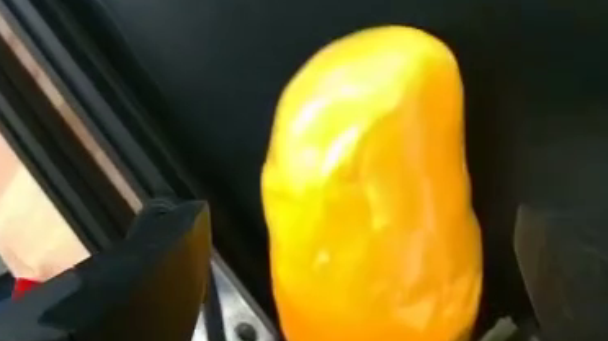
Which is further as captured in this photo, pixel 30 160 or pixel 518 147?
pixel 30 160

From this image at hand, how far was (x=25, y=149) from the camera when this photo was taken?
0.255 meters

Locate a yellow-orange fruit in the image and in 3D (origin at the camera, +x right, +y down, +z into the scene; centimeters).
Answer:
[373,212], at (1.8, 1.1, 13.5)

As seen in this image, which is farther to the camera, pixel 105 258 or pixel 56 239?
pixel 56 239

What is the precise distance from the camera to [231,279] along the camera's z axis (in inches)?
8.44

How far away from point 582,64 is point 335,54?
68 mm

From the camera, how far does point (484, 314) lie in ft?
0.602

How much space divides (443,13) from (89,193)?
0.180 m

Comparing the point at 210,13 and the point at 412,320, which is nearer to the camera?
the point at 412,320

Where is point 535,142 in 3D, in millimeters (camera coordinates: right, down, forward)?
(69, -8, 156)

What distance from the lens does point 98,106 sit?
0.222 m

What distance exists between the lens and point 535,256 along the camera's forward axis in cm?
9.8

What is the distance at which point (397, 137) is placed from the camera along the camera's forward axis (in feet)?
0.427

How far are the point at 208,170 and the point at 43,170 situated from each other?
0.090 meters

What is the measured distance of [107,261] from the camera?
78 millimetres

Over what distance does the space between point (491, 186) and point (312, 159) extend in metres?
0.065

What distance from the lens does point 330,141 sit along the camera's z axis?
0.134m

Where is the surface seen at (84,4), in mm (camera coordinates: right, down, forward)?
(-93, -71, 222)
